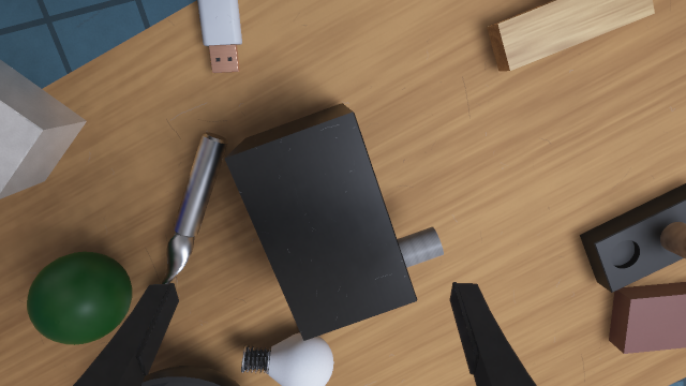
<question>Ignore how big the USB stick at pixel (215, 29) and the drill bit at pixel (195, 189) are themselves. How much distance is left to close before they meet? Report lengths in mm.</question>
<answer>28</answer>
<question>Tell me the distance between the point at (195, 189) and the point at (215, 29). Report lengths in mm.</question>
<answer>73</answer>
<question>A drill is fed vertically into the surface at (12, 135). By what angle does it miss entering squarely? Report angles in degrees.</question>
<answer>0</answer>
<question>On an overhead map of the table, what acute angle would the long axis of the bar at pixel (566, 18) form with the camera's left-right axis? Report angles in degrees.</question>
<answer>21</answer>
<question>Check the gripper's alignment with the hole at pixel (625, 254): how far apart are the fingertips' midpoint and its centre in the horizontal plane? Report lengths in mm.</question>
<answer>168</answer>
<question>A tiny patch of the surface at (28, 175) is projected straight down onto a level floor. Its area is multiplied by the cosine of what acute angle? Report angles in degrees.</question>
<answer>90</answer>
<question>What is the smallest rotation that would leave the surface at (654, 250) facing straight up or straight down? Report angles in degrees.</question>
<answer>0</answer>
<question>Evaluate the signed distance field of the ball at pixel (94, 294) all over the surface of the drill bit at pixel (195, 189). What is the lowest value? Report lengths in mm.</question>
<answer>9</answer>
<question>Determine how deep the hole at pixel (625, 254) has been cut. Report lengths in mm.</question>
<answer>4</answer>
